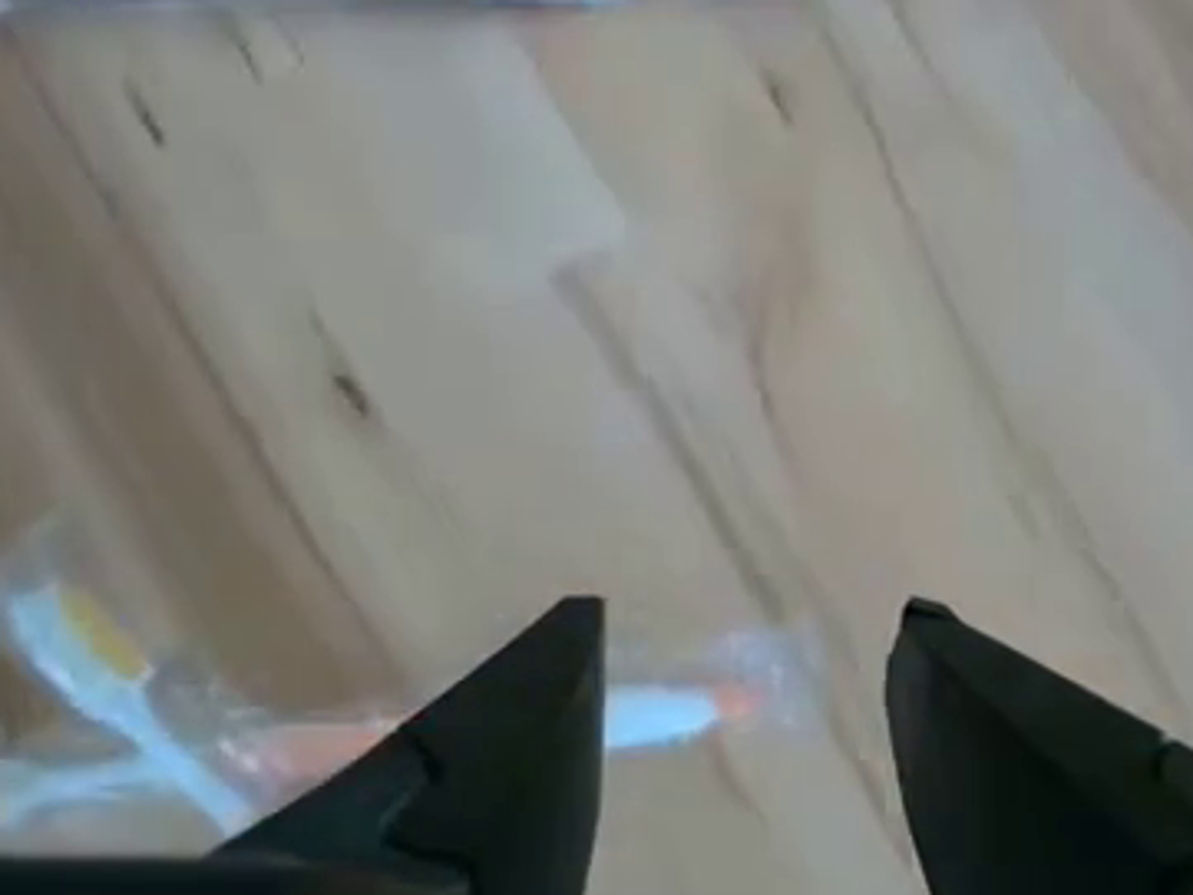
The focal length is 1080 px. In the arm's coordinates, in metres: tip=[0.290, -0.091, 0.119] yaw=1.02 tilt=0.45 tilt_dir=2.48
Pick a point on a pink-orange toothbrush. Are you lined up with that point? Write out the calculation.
Pink-orange toothbrush: pixel (655, 718)
Where the gripper would land: (666, 592)
Error right in the image ≈ -0.002 m
Error up in the image ≈ -0.028 m
Image right, in the arm's axes = (cos(yaw), sin(yaw)) = (cos(1.02), sin(1.02)) = (0.523, 0.852)
Image up, in the arm's axes = (-sin(yaw), cos(yaw)) = (-0.852, 0.523)
Move = error right · image right + error up · image up = -0.002 · (0.523, 0.852) + (-0.028) · (-0.852, 0.523) = (0.023, -0.016) m
New position = tip + move = (0.290, -0.091) + (0.023, -0.016) = (0.313, -0.107) m
Length of the move = √(0.023² + (-0.016)²) = 0.028 m
Lined up (within 0.02 m)? 0.028 ≥ 0.02, so no
